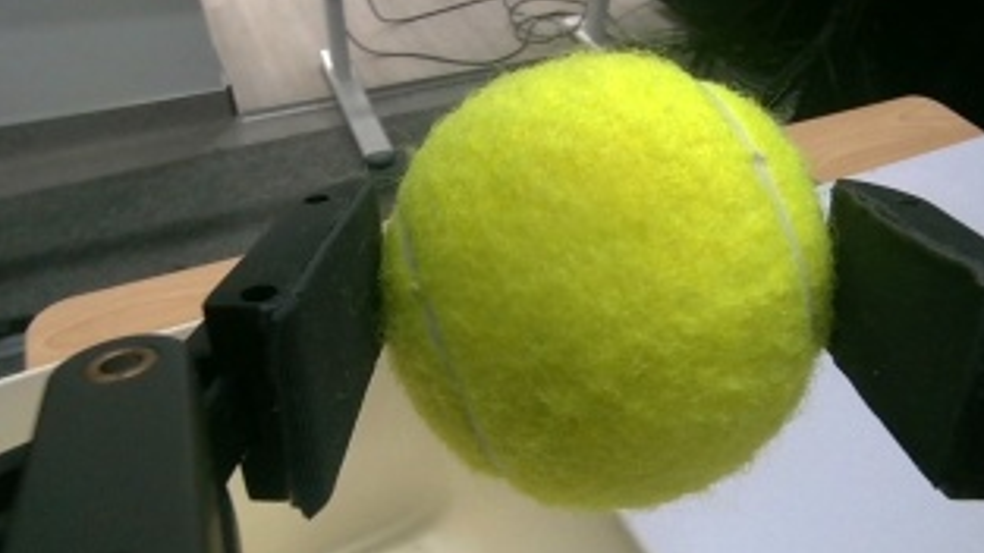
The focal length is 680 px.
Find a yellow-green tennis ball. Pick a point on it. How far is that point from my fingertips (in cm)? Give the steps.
Where the fingertips would meet: at (588, 256), depth ≈ 10.8 cm
Yellow-green tennis ball: at (608, 256), depth ≈ 6.9 cm
Forward = object depth − fingertip depth = 6.9 − 10.8 = -3.9 cm
Right of the fingertips ≈ 0.0 cm
Down from the fingertips ≈ 0.2 cm
Straight-line distance = √(forward² + right² + down²) = √((-3.9)² + 0.0² + 0.2²) = 3.9 cm
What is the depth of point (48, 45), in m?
1.372
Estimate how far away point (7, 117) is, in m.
1.435
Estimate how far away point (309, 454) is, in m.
0.080
